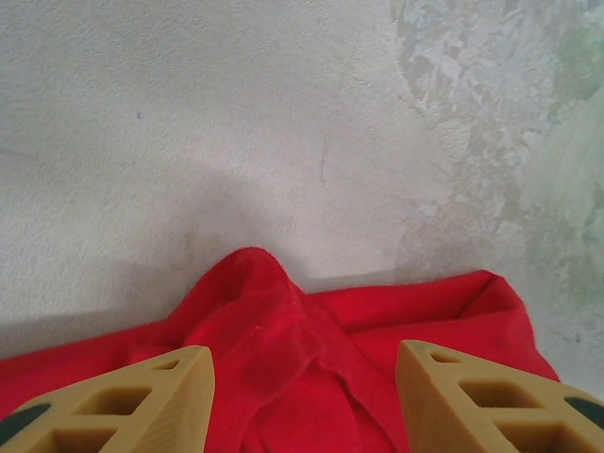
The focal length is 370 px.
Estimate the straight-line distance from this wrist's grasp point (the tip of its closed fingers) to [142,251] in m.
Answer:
0.09

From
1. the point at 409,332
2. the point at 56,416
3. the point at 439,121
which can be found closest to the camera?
the point at 56,416

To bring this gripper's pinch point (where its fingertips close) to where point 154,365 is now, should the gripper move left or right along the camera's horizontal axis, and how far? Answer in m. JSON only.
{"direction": "left", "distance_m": 0.032}

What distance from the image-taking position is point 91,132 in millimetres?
136

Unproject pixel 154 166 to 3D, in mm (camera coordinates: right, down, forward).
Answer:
(-58, -23, 148)

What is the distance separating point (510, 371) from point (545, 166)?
27.9 cm

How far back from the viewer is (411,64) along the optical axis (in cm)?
21.1

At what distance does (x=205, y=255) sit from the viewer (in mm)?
161

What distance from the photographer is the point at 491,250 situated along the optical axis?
0.27 meters

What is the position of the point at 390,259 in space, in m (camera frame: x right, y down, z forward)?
(0.054, 0.021, 0.216)

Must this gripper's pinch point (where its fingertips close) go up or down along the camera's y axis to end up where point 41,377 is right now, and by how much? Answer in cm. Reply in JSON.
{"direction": "down", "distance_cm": 1.9}

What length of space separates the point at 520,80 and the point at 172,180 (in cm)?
25.7

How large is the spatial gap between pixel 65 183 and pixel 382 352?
0.16 metres

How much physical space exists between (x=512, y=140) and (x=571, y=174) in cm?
9.3

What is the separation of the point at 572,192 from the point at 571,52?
0.12m

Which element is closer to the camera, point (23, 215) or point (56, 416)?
point (56, 416)

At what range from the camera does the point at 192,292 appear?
5.99 inches

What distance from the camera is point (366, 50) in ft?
0.64

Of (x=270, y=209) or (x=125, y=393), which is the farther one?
(x=270, y=209)

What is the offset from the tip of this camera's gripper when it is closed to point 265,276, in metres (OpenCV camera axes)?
(-0.014, -0.013, 0.054)

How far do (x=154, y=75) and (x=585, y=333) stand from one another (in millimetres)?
430

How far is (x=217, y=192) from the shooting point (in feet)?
0.53

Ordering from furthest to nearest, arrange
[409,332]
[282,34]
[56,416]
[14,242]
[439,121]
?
1. [439,121]
2. [409,332]
3. [282,34]
4. [14,242]
5. [56,416]

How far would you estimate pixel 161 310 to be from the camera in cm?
15.4

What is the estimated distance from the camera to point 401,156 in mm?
213

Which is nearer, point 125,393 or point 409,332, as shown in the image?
point 125,393

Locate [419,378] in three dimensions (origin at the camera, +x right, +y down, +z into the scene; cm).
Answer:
(2.6, 3.3, 7.7)
